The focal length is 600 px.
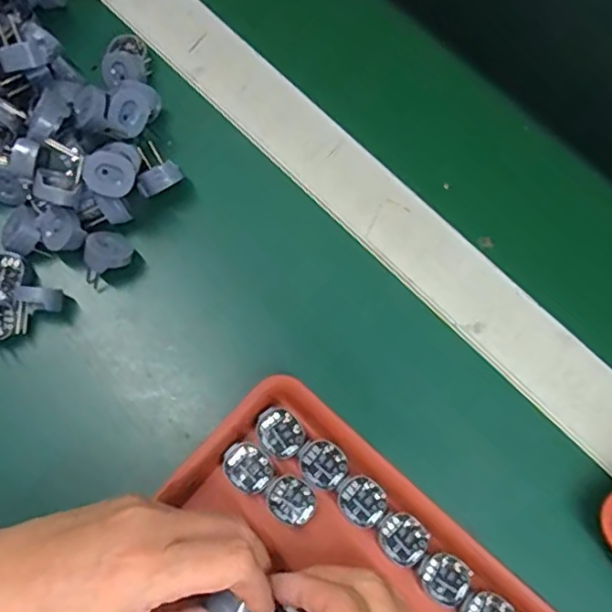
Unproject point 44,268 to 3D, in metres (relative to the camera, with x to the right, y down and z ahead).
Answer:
(-0.170, -0.025, 0.393)

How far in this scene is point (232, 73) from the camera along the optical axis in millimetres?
420

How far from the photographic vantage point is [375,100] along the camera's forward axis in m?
1.01

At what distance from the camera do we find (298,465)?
34.2cm

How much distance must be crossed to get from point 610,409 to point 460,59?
73.1 cm

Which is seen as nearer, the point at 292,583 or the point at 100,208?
the point at 292,583

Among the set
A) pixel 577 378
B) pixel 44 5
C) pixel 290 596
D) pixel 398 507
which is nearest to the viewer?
pixel 290 596

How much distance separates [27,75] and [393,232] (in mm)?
250

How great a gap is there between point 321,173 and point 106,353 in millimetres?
180

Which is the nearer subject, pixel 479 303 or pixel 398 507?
pixel 398 507

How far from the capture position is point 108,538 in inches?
10.37

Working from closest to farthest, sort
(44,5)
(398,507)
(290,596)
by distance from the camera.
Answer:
(290,596)
(398,507)
(44,5)

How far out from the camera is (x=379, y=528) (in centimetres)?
33.5

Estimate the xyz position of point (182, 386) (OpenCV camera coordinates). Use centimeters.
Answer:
(-7.4, 4.9, 36.2)

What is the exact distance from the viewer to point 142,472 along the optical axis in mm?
349

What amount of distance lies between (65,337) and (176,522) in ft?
0.51

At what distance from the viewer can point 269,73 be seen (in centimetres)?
42.0

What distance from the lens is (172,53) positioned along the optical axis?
1.391 ft

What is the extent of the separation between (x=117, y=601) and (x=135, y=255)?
0.644 ft

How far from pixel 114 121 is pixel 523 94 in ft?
2.52

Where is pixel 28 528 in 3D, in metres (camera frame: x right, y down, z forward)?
(-0.128, 0.103, 0.278)

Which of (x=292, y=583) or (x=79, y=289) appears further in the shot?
(x=79, y=289)

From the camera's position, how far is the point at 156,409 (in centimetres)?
35.7
